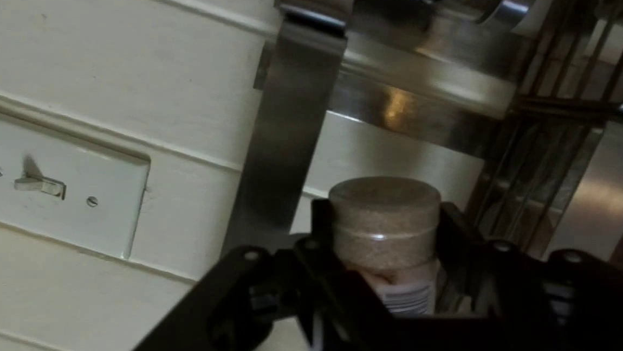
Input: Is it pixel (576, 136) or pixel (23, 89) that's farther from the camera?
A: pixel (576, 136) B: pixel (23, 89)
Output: B: pixel (23, 89)
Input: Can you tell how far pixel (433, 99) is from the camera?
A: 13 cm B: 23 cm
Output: B: 23 cm
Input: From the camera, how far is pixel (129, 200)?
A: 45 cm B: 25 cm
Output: B: 25 cm
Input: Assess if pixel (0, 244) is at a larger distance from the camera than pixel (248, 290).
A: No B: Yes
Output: B: Yes
